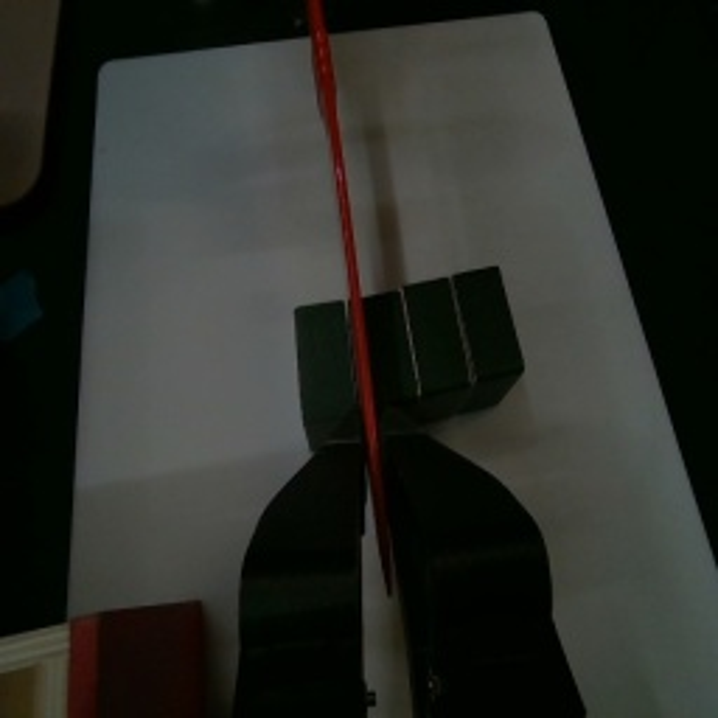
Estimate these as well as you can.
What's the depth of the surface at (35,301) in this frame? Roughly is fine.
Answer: about 21cm
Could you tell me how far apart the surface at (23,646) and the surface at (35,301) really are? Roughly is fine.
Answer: about 16cm
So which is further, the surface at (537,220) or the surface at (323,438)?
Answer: the surface at (537,220)
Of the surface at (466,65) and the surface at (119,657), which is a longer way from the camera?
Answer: the surface at (466,65)
